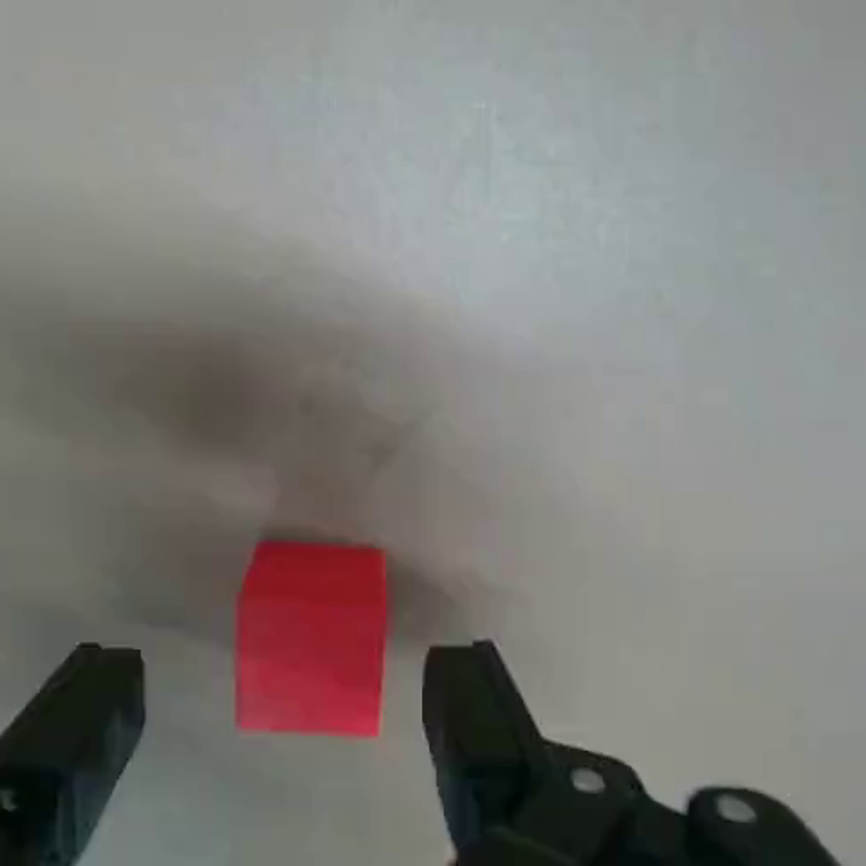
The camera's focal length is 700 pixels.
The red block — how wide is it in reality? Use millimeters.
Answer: 35
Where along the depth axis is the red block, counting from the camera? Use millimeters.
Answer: 160
